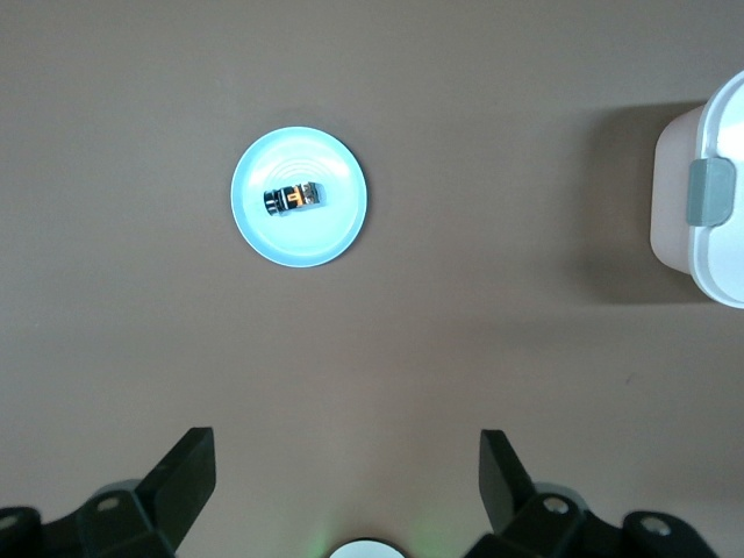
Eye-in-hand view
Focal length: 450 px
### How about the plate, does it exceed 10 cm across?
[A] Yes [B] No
A

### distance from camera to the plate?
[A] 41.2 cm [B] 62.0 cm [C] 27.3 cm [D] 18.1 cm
B

